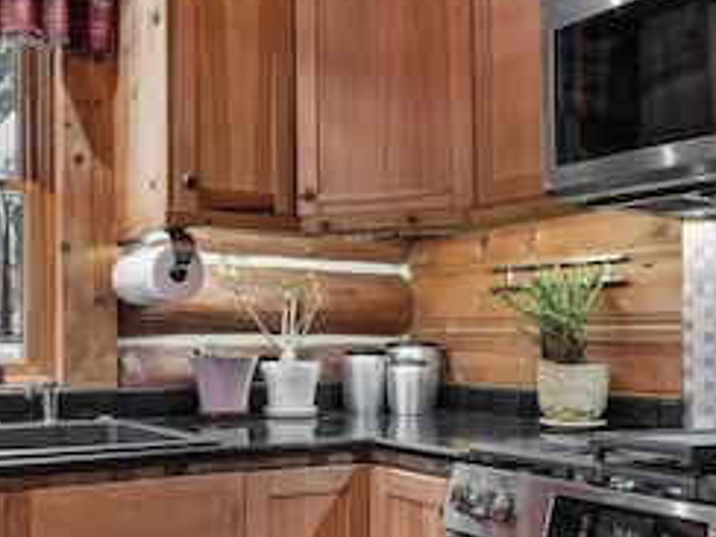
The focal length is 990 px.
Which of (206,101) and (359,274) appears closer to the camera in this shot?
(206,101)

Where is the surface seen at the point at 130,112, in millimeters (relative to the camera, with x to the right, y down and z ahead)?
(-585, -395, 2534)

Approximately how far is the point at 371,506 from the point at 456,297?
920mm

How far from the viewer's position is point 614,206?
2148 mm

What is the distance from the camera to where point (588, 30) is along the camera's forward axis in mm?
2019

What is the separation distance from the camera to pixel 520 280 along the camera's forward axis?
8.79ft

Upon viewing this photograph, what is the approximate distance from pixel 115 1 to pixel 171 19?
308 mm

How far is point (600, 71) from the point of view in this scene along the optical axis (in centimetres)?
199

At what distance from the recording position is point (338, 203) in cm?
251

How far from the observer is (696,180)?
1.85 metres

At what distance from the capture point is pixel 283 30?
2526mm

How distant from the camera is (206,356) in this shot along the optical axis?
252cm

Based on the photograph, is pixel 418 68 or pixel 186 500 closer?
pixel 186 500

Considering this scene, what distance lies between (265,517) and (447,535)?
1.25 ft

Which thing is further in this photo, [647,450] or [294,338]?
[294,338]

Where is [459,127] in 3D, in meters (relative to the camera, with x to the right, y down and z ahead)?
(0.25, -0.34, 2.50)

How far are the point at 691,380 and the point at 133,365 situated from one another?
4.52 ft

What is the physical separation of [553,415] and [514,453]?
577 millimetres

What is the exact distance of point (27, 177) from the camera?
8.34 ft

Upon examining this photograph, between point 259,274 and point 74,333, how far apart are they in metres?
0.55

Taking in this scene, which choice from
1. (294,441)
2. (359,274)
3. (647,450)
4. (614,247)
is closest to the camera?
(647,450)

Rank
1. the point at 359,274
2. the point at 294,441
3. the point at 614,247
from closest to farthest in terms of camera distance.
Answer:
1. the point at 294,441
2. the point at 614,247
3. the point at 359,274

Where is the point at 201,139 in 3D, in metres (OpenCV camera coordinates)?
(-0.38, -0.31, 2.39)
